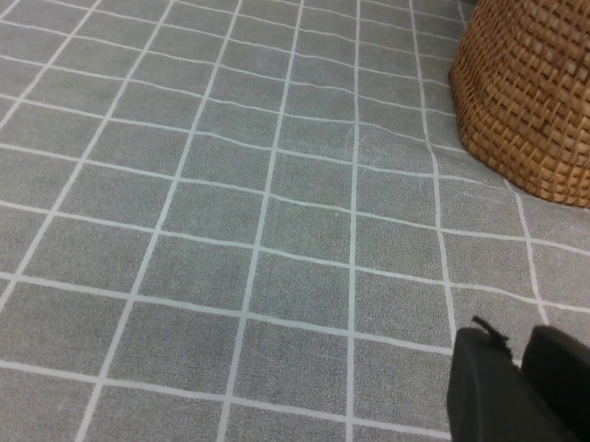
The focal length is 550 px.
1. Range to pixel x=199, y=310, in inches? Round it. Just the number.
9
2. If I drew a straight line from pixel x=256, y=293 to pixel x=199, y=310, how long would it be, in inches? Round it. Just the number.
1
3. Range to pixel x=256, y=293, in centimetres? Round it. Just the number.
24
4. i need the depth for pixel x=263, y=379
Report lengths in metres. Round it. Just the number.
0.21
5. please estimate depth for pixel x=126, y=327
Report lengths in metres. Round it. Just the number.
0.22
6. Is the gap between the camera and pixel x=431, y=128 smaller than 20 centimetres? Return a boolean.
False
